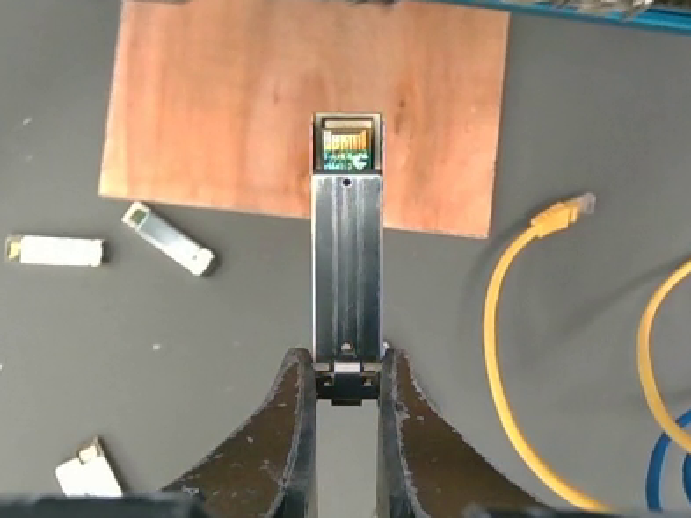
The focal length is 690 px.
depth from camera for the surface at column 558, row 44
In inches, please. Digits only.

16

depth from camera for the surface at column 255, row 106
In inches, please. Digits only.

16

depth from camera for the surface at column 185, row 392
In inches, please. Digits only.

16

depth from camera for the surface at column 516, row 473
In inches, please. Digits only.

16

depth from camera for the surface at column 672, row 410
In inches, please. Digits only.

16

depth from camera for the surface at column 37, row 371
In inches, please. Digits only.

15

